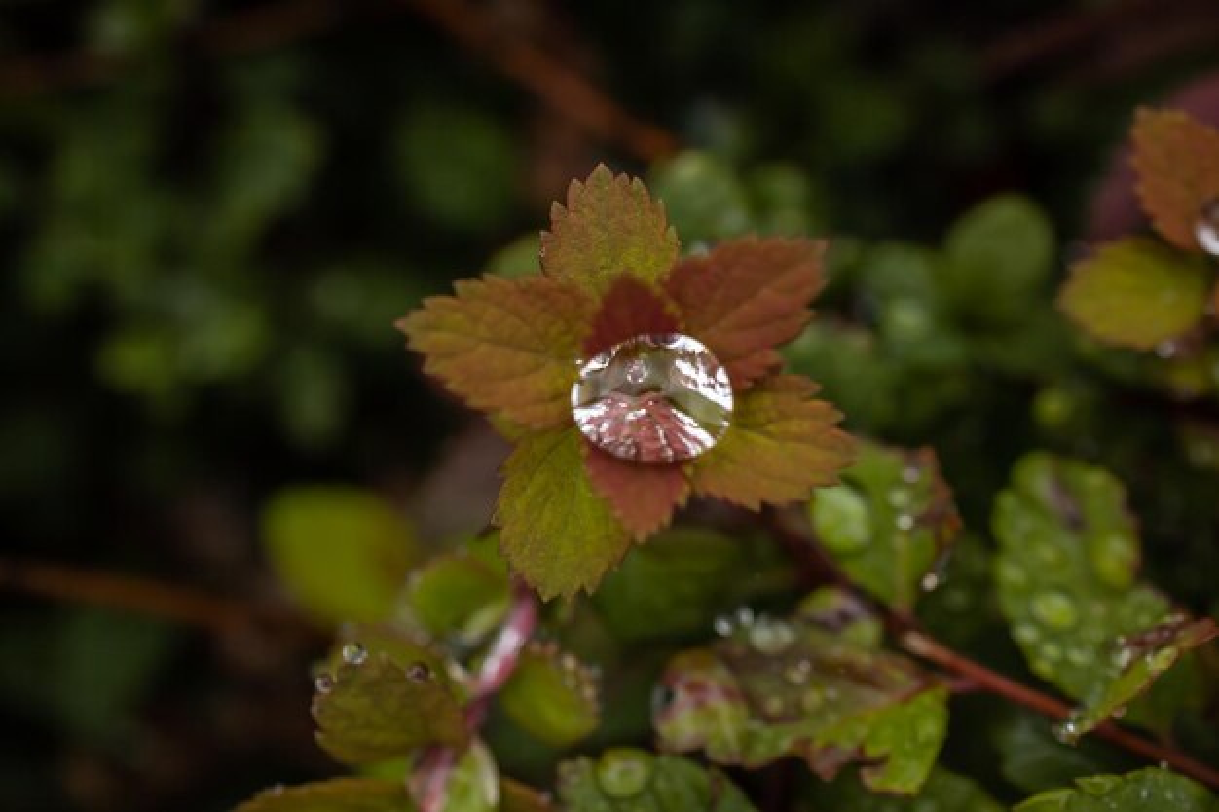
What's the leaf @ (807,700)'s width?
0.8 centimeters.
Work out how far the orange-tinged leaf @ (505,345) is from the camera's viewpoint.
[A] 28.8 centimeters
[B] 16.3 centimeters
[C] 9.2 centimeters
C
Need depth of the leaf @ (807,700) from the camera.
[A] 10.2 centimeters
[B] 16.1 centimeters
A
